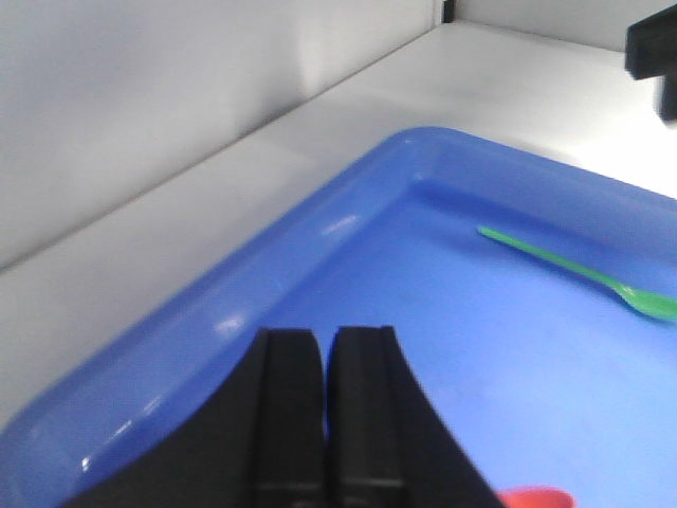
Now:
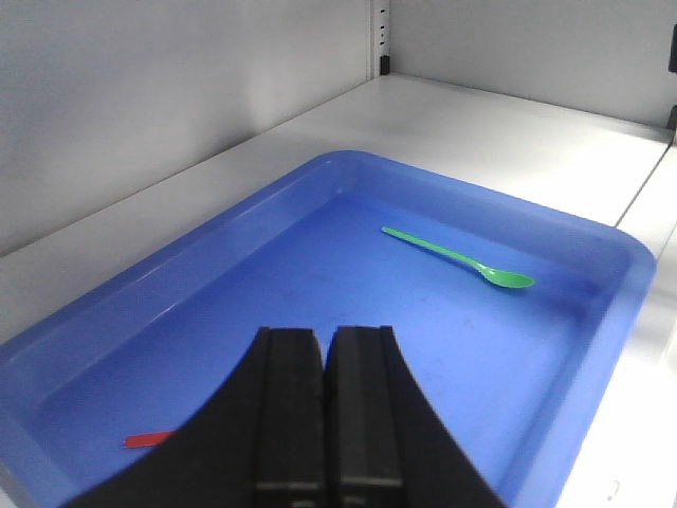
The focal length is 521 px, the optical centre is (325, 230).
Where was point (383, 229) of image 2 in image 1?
[480, 230]
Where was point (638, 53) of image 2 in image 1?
out of view
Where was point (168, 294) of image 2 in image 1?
[224, 324]
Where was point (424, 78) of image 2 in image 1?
[496, 26]
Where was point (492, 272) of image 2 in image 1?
[632, 293]
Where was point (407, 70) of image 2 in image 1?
[475, 16]
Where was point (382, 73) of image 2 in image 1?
[445, 20]
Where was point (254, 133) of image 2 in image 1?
[303, 100]
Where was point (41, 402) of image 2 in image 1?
[78, 477]
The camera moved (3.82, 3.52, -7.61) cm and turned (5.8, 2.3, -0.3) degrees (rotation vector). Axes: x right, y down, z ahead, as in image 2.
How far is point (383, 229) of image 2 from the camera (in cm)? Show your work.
Match in image 1: (480, 230)
Lens distortion: small
With the camera's turn undone = (480, 230) rotated by (-5.8, -2.3, 0.3) degrees = (458, 283)
Disparity in x = 458 - 383 = 75 px
Pixels from centre = 458 - 325 = 133 px
Depth = (focal length · move right - pixels from centre · move ahead) / disparity = (521 · 3.82 - 133 · (-7.61)) / 75 = (1990.22 - (-1012.13)) / 75 = 3002.35 / 75 = 40.0 cm
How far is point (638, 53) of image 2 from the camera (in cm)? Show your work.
Match in image 1: out of view, so can't triangulate
Depth ≈ 52.6 cm
